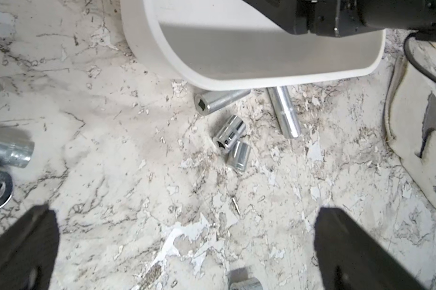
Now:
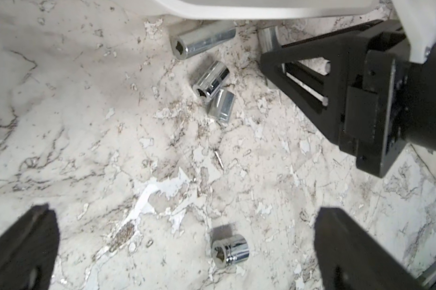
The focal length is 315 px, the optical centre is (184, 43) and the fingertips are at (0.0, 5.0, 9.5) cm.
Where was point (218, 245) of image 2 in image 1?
[235, 287]
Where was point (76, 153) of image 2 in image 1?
[114, 200]
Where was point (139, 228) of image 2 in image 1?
[165, 269]
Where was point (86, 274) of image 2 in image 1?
out of view
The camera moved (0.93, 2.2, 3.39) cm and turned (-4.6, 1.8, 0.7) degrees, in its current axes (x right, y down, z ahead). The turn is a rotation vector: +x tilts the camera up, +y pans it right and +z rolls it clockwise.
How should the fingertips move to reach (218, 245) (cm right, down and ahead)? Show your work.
In image 1: (235, 287)
Lens distortion: small
With the camera's turn undone = (235, 287) rotated by (4.6, -1.8, -0.7) degrees = (225, 247)
Disparity in x = 225 − 218 = 7 px, too small to triangulate
Estimated depth ≈ 21.8 cm
Right of the camera ≈ 2.4 cm
Down from the camera ≈ 13.1 cm
Offset = (right, down, depth) − fingertips = (2.4, 13.1, 21.8) − (0.0, 5.0, 9.5) = (2.4, 8.1, 12.3) cm
Between the fingers? no
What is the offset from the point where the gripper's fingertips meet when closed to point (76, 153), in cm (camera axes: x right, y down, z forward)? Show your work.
In image 1: (114, 200)
Lens distortion: small
With the camera's turn undone = (114, 200) rotated by (4.6, -1.8, -0.7) degrees = (108, 171)
Disparity in x = 108 − 76 = 32 px
Pixels from centre = 108 − 184 = -76 px
Depth = (focal length × move right − pixels from centre × move ahead) ÷ disparity = (315 × 0.93 − (-76) × 3.39) ÷ 32 = (292.95 − (-257.64)) ÷ 32 = 550.59 ÷ 32 = 17.2 cm
Right of the camera ≈ -5.9 cm
Down from the camera ≈ 5.7 cm
Offset = (right, down, depth) − fingertips = (-5.9, 5.7, 17.2) − (0.0, 5.0, 9.5) = (-5.9, 0.7, 7.7) cm
Between the fingers? no
